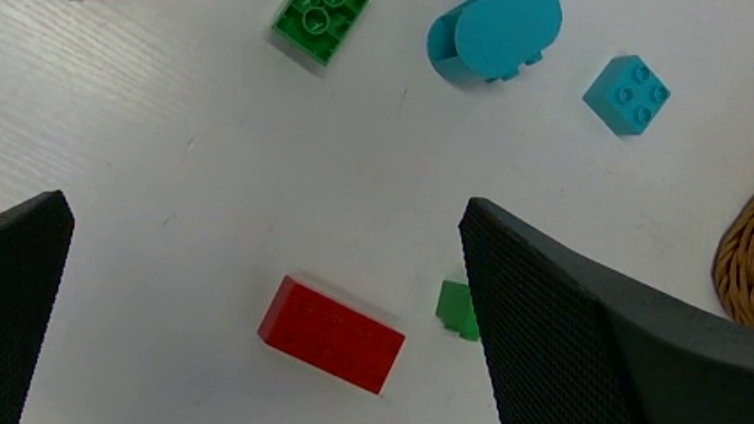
If this image loads line by line from the bottom up, which of the small green brick at x=453, y=307 or the rounded teal brick at x=492, y=31 appears on screen first?
The small green brick
What sign is the small teal brick at x=628, y=94's horizontal offset from centre if leftward counts as positive, negative or positive?
Negative
Suppose the photo is turned upside down. Does the small teal brick at x=628, y=94 end up nearer the top than the small green brick at x=453, y=307?
No
After a pan to centre the rounded teal brick at x=492, y=31 that stops halfway, on which side of centre does the rounded teal brick at x=492, y=31 remain, right or left?
Right
From the camera's view, which side of the gripper, right or left, is opposite the side the small teal brick at x=628, y=94 is on?
Left
Seen from the wrist camera, should the robot steer its gripper left or right to retreat from the small green brick at x=453, y=307?
Left
